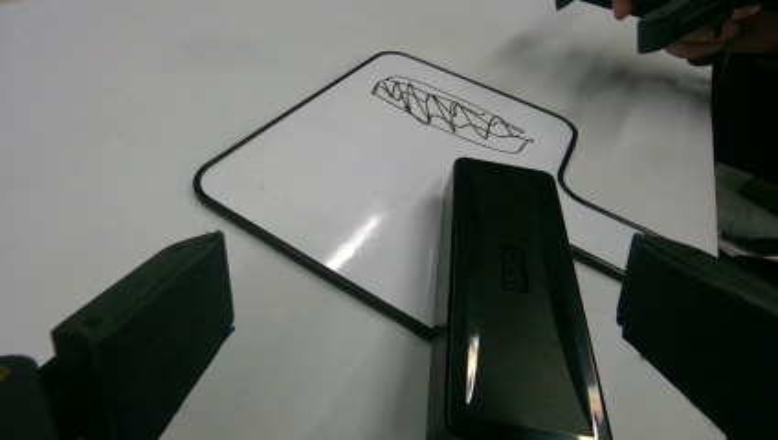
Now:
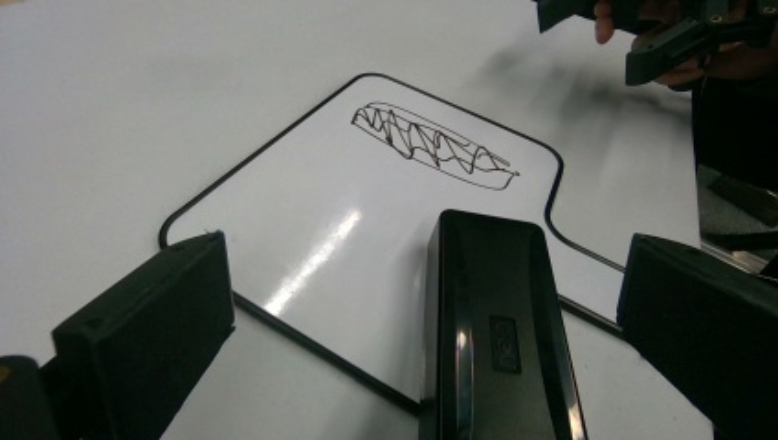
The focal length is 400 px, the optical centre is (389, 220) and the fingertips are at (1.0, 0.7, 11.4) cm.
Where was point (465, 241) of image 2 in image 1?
[477, 182]
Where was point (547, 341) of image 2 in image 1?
[555, 268]
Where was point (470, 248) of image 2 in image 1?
[483, 188]
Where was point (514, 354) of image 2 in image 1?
[523, 276]
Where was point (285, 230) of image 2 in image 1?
[309, 180]
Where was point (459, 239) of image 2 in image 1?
[472, 181]
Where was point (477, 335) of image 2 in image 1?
[488, 261]
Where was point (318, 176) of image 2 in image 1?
[340, 137]
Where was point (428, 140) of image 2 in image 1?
[445, 109]
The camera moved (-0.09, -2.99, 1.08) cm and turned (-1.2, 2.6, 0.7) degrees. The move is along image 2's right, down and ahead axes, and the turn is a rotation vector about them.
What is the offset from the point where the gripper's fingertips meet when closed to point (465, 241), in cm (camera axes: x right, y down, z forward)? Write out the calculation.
Match in image 1: (477, 182)
Lens distortion: small
Without the rotation = (477, 182) rotated by (1.2, -2.6, -0.7) degrees = (458, 173)
Disparity in y = 173 - 241 = -68 px
Pixels from centre = 173 - 220 = -47 px
Depth = (focal length * move down - pixels from centre * move ahead) / disparity = (400 * (-2.99) - (-47) * 1.08) / (-68) = (-1196 - (-50.76)) / (-68) = -1145.24 / (-68) = 16.8 cm
Right of the camera = (x - centre x) * depth / focal length = (465 - 389) * 16.8 / 400 = 3.2 cm
Down from the camera = (y - centre y) * depth / focal length = (241 - 220) * 16.8 / 400 = 0.9 cm
Offset = (right, down, depth) - fingertips = (3.2, 0.9, 16.8) - (1.0, 0.7, 11.4) = (2.2, 0.2, 5.4) cm
Between the fingers? no
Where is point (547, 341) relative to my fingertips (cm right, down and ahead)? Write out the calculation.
Match in image 1: (555, 268)
Lens distortion: small
Without the rotation = (555, 268) rotated by (1.2, -2.6, -0.7) degrees = (534, 257)
Disparity in y = 257 - 341 = -84 px
Pixels from centre = 257 - 220 = 37 px
Depth = (focal length * move down - pixels from centre * move ahead) / disparity = (400 * (-2.99) - 37 * 1.08) / (-84) = (-1196 - 39.96) / (-84) = -1235.96 / (-84) = 14.7 cm
Right of the camera = (x - centre x) * depth / focal length = (547 - 389) * 14.7 / 400 = 5.8 cm
Down from the camera = (y - centre y) * depth / focal length = (341 - 220) * 14.7 / 400 = 4.4 cm
Offset = (right, down, depth) - fingertips = (5.8, 4.4, 14.7) - (1.0, 0.7, 11.4) = (4.8, 3.7, 3.3) cm
Between the fingers? no
